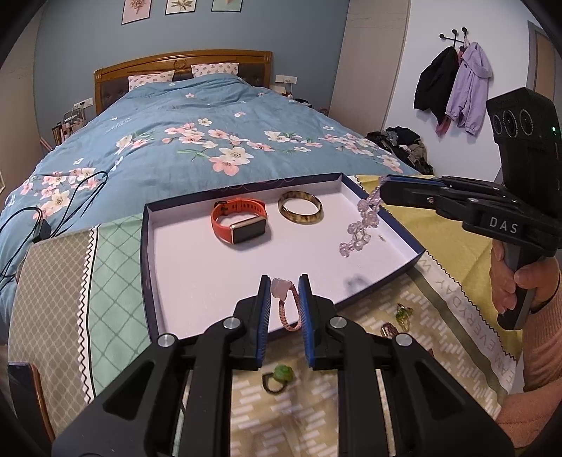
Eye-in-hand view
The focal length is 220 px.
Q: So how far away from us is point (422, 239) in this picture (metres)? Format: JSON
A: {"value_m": 0.290}
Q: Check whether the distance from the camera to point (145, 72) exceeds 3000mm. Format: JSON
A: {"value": false}
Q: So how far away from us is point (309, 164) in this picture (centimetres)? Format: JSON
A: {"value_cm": 58.1}
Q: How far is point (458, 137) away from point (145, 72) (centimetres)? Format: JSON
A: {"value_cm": 266.4}
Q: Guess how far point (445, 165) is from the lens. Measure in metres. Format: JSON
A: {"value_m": 1.296}
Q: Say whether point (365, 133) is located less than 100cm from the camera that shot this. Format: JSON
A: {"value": false}
